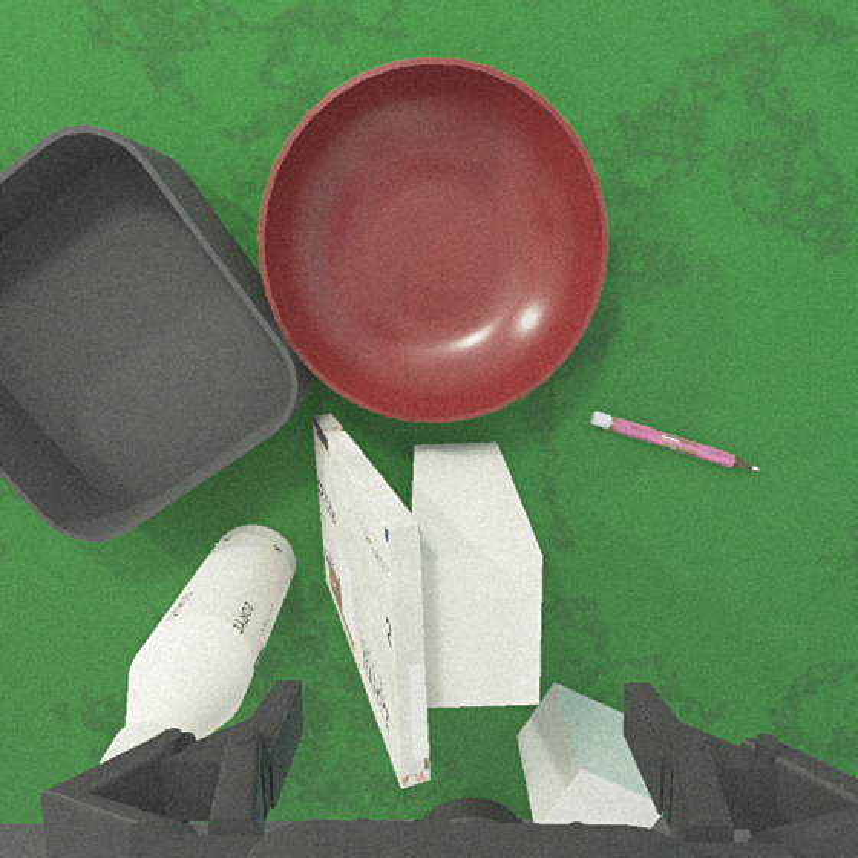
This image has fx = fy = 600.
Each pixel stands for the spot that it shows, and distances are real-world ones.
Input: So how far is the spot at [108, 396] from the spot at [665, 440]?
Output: About 0.352 meters.
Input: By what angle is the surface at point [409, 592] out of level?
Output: About 19 degrees.
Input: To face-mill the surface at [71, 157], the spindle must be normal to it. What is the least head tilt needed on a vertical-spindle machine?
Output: About 90 degrees.
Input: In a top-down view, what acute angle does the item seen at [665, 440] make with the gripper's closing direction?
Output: About 19 degrees.
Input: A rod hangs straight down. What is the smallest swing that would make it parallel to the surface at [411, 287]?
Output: About 90 degrees.
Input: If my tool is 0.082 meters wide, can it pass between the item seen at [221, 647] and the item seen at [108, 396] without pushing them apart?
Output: No.
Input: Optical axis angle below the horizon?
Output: About 74 degrees.
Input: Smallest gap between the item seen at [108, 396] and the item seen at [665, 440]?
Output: About 0.177 meters.
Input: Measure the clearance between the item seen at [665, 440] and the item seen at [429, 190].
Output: About 0.061 meters.
